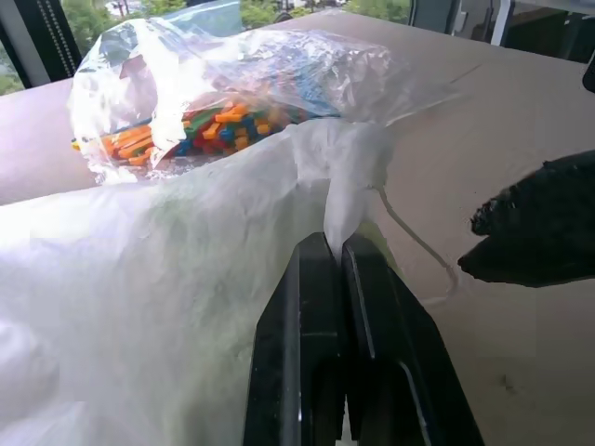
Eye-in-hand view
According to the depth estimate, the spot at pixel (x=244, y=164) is 127 mm from the camera.
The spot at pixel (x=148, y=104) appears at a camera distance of 317 mm.
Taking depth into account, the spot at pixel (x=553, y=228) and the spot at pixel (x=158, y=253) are 125 mm apart.
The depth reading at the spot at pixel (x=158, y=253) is 116 mm.
